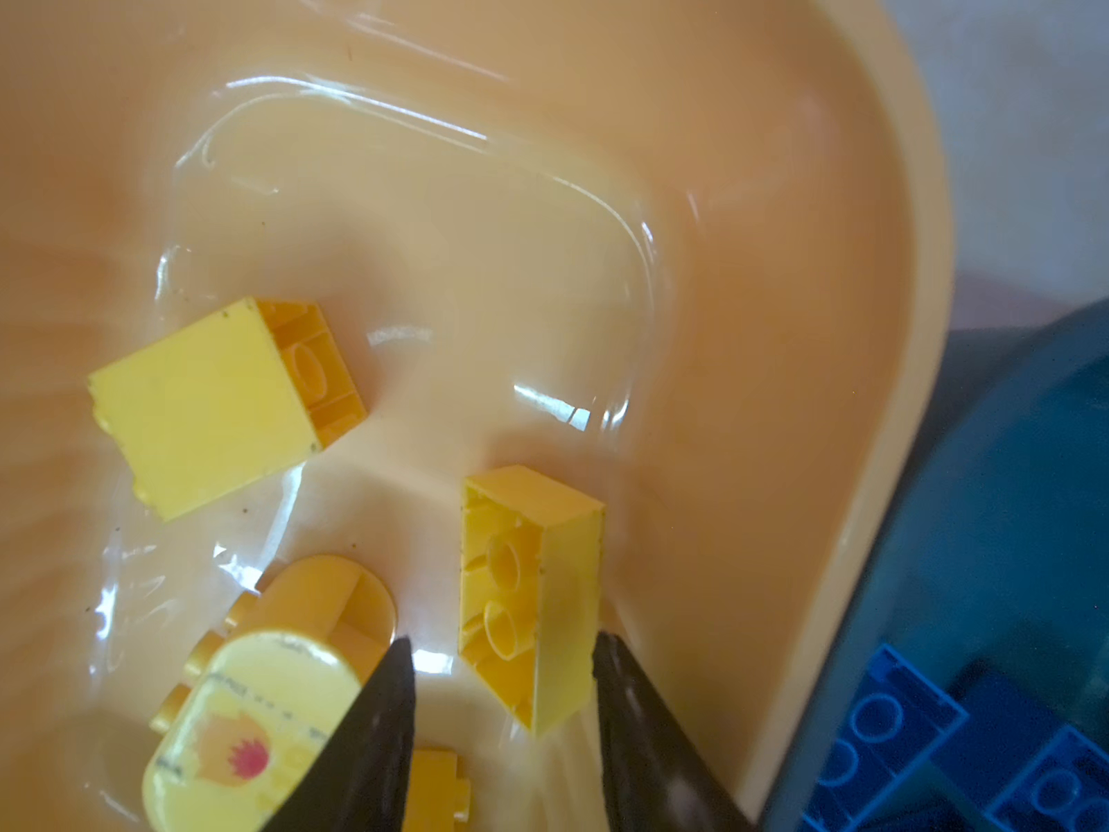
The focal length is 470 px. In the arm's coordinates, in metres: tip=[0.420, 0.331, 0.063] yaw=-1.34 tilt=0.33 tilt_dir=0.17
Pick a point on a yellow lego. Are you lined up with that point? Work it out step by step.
Yellow lego: at (531, 527)
Where the gripper would land: (496, 614)
Gap right in the image ≈ 0.008 m
Gap up in the image ≈ 0.024 m
Image right, in the arm's axes = (cos(yaw), sin(yaw)) = (cos(-1.34), sin(-1.34)) = (0.229, -0.973)
Image up, in the arm's axes = (-sin(yaw), cos(yaw)) = (0.973, 0.229)
Move = gap right · image right + gap up · image up = 0.008 · (0.229, -0.973) + 0.024 · (0.973, 0.229) = (0.025, -0.002) m
Target = tip + move = (0.420, 0.331) + (0.025, -0.002) = (0.445, 0.329) m
Distance to move = √(0.025² + (-0.002)²) = 0.025 m
Lined up (within 0.02 m)? 0.025 ≥ 0.02, so no
